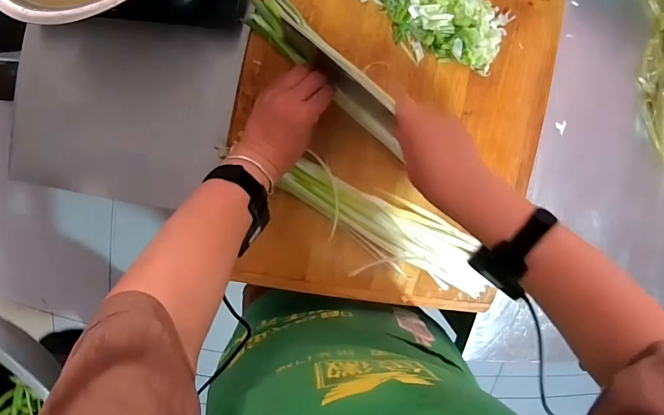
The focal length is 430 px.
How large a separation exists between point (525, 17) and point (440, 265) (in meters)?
0.388

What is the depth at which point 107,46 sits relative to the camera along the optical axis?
54.0 cm

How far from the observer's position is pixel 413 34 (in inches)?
20.67

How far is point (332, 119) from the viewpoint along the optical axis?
1.779 feet

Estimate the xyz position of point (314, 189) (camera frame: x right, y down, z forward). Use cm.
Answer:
(-2.3, -2.3, 55.5)

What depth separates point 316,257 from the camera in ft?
1.938

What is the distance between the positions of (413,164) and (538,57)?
0.322m

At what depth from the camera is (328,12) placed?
0.514 metres

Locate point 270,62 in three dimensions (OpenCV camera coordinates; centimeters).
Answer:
(-7.9, -18.4, 52.0)

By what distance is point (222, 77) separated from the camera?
1.978 ft

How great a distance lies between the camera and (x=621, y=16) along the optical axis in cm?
68.3

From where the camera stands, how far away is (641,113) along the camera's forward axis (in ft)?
2.047

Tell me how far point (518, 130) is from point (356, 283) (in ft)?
1.065

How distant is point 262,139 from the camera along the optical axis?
475 mm

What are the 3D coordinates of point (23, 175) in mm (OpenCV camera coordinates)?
(-504, -53, 563)

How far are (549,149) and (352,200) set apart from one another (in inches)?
13.71
